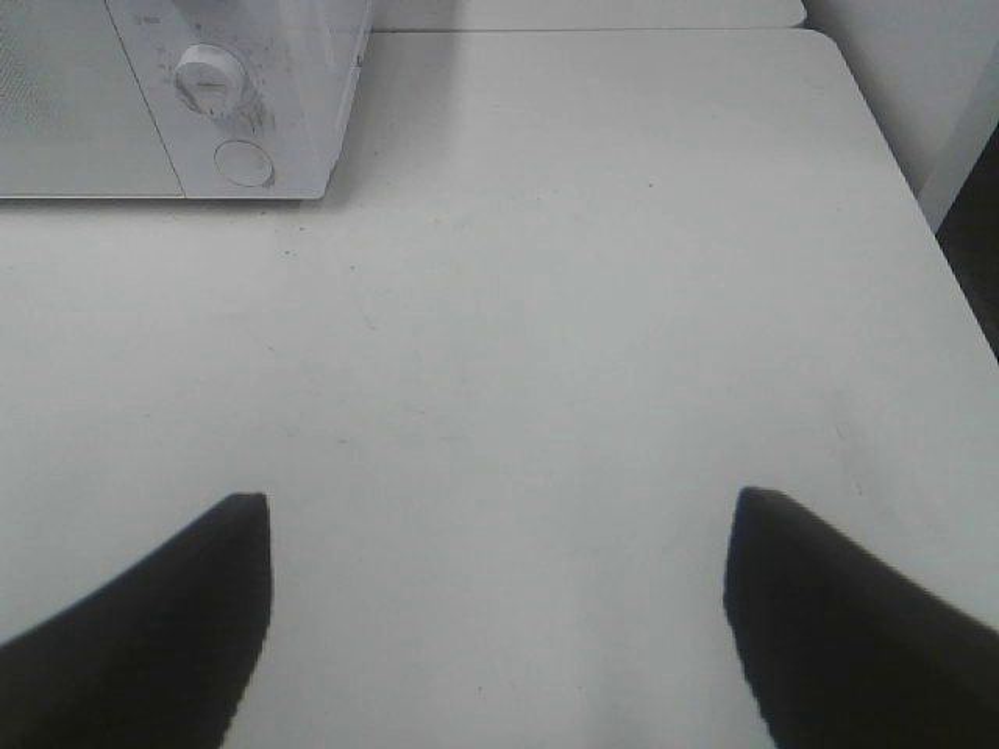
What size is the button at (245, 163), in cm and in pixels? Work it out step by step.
Actual size ≈ 3.6 cm
Endpoints: (216, 163), (272, 163)
Size in the image = 272 − 216 = 56 px
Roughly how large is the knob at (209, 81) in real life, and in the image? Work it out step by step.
Actual size ≈ 4.0 cm
Endpoints: (186, 105), (235, 56)
Size in the image = √((235 − 186)² + (105 − 56)²) = 69 px
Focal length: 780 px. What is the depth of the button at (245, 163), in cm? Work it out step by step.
Depth = focal length × actual size ÷ size in the image = 780 × 3.6 ÷ 56 = 50.1 cm
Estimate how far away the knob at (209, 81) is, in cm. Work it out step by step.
Depth = focal length × actual size ÷ size in the image = 780 × 4.0 ÷ 69 = 45.2 cm
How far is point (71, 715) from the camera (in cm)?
6.5
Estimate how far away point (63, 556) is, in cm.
37.8
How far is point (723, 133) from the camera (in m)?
0.591
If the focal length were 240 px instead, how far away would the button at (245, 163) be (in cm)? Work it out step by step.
Depth = focal length × actual size ÷ size in the image = 240 × 3.6 ÷ 56 = 15.4 cm
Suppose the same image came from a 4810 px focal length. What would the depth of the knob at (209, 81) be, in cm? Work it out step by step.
Depth = focal length × actual size ÷ size in the image = 4810 × 4.0 ÷ 69 = 278.8 cm
